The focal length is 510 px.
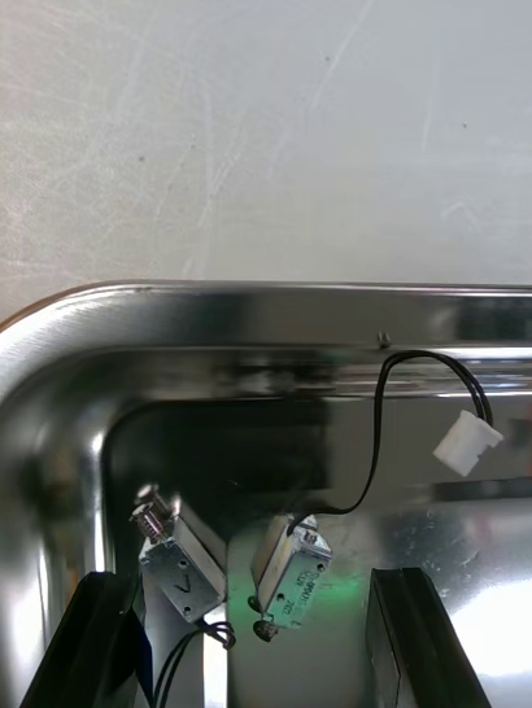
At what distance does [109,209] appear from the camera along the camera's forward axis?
116 mm

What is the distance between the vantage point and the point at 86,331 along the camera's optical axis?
0.088m

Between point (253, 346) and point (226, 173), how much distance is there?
49mm

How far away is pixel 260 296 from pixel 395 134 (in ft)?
0.203

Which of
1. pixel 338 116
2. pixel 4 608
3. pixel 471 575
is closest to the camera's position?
pixel 4 608

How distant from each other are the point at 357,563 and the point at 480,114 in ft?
0.390

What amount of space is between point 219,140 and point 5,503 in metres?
0.090

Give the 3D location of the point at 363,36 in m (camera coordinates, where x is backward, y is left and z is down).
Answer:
(-0.118, -0.023, -0.075)

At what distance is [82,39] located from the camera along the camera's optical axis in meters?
0.110

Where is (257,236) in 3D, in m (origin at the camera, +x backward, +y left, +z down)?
(-0.122, 0.002, -0.028)

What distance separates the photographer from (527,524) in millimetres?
142

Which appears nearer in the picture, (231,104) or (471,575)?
(231,104)

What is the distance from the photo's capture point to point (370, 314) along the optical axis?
0.312ft

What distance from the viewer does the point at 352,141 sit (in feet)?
0.398

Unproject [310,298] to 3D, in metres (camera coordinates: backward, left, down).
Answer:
(-0.093, -0.008, -0.010)

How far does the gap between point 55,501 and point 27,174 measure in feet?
0.241

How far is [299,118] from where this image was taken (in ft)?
0.390

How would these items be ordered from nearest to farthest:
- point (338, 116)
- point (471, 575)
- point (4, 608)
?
point (4, 608) < point (338, 116) < point (471, 575)

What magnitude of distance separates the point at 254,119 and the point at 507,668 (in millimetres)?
167

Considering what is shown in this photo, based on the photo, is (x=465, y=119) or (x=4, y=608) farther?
(x=465, y=119)

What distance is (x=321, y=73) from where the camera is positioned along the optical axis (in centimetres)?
11.8

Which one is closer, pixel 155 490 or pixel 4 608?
pixel 4 608

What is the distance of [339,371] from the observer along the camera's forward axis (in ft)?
0.398
